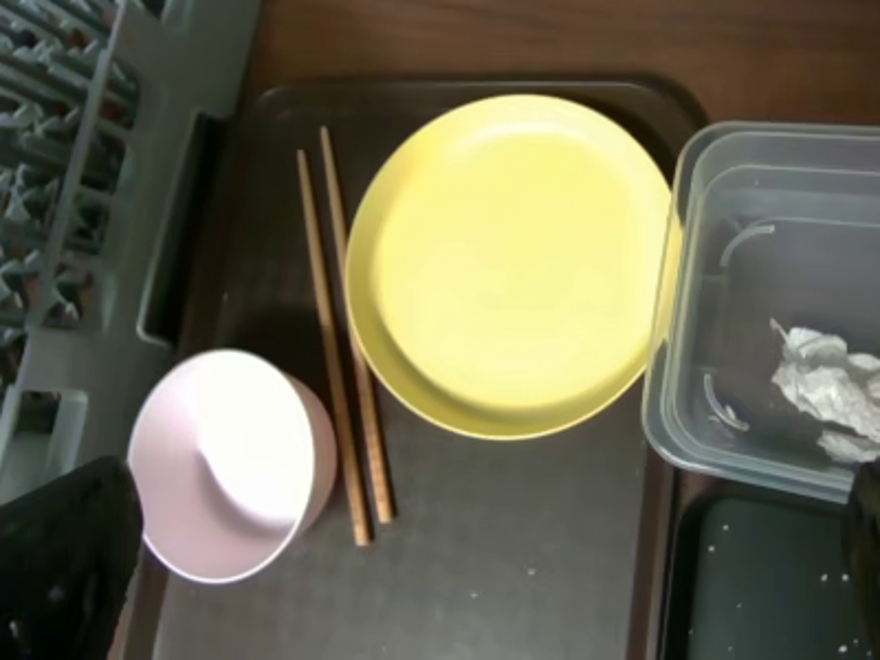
**how much further does the gripper need to advance to be level with the round yellow plate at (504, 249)
Use centimetres.**
29.5 centimeters.

**Gripper needs to go left or right to reach the round yellow plate?**
Right.

